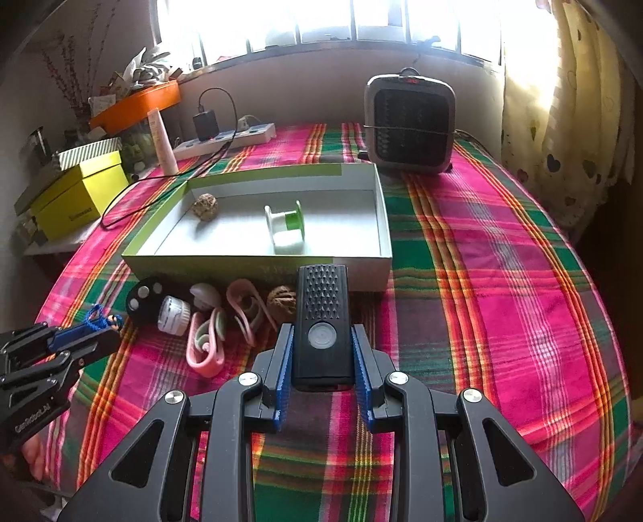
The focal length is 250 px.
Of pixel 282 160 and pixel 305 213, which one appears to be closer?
pixel 305 213

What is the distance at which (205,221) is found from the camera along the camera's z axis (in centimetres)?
26.2

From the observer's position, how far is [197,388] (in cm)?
13.6

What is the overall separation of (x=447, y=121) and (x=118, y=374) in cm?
42.5

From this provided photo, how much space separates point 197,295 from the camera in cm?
16.2

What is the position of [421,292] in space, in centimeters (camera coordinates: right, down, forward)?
(7.6, 1.8, 17.2)

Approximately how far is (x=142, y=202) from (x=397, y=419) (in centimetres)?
46.1

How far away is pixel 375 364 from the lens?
0.087 metres

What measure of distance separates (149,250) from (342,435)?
0.823 feet

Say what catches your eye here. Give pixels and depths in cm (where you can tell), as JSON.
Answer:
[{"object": "grey fan heater", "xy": [410, 121], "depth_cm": 24.6}, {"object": "open white box", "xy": [257, 263], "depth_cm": 16.5}, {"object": "curtain", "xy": [563, 100]}, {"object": "green-and-white spool", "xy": [283, 225], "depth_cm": 20.7}, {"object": "brown ball", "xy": [205, 207], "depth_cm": 24.5}, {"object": "pale tube", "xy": [163, 141], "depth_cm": 35.2}]

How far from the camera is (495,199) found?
0.833 ft

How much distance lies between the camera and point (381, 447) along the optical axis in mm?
105

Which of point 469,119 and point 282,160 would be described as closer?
point 282,160

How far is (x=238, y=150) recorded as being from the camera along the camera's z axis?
0.435 meters

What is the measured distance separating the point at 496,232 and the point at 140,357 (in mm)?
351

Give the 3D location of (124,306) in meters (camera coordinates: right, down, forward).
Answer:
(-0.194, 0.038, 0.188)

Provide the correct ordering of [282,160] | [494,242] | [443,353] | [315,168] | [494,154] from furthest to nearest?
[494,154]
[282,160]
[315,168]
[494,242]
[443,353]

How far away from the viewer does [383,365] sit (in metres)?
0.088
